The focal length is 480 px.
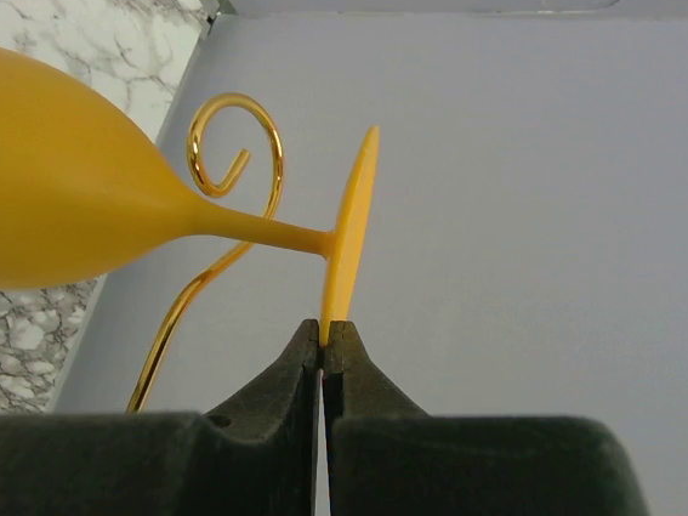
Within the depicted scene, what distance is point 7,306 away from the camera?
371 millimetres

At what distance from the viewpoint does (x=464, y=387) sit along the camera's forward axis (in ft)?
1.202

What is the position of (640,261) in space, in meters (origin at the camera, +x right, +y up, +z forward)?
(0.223, -0.003, 0.355)

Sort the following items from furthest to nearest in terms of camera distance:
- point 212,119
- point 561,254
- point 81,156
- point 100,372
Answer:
point 212,119
point 100,372
point 561,254
point 81,156

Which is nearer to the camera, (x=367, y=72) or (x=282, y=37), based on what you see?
(x=367, y=72)

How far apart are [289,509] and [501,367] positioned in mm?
332

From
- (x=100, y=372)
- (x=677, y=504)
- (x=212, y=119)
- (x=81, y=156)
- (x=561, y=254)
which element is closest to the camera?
(x=81, y=156)

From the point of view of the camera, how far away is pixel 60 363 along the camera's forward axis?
423 millimetres

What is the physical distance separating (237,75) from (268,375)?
0.507 meters

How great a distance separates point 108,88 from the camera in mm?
418

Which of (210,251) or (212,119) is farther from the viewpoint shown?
(212,119)

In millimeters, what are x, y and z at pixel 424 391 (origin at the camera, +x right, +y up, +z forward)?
(63, -106, 375)

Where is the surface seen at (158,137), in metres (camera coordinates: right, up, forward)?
(-0.188, 0.121, 0.485)

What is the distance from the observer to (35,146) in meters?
0.123

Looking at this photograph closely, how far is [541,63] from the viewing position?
428 mm

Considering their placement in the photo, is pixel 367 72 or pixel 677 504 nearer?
pixel 677 504

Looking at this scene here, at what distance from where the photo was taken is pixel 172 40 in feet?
1.559

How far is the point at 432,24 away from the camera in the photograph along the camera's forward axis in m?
0.477

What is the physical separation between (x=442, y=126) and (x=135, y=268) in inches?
13.04

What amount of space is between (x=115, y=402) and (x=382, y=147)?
13.59 inches

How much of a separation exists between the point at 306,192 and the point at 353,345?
0.361 m

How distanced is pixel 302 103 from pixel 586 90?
0.267m

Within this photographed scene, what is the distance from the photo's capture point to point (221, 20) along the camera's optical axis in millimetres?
556
